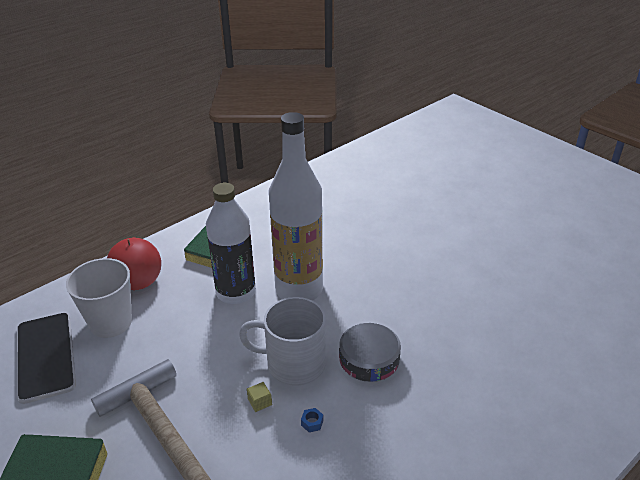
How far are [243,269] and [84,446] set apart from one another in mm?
329

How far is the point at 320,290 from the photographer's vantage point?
1.037m

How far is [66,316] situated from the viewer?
996 millimetres

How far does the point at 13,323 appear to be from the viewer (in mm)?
997

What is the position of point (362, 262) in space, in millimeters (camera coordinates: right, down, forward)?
(71, 37, 1100)

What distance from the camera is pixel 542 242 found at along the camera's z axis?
3.729ft

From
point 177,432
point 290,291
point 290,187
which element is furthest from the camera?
point 290,291

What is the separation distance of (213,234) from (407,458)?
0.402 m

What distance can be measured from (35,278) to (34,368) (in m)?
1.503

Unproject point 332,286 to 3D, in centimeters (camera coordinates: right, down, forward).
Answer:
(2.0, 7.4, 105.5)

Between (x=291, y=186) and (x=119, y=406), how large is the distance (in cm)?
36.9

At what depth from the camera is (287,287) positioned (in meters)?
1.008

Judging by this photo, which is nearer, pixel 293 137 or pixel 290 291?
pixel 293 137

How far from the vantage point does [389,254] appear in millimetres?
1115

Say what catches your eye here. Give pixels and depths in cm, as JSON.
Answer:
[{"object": "cube", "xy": [259, 396], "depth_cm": 85.6}, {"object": "mug", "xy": [287, 353], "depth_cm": 86.1}]

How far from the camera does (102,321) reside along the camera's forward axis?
94.3cm

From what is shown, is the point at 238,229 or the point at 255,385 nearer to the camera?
the point at 255,385

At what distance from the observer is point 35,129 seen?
3119mm
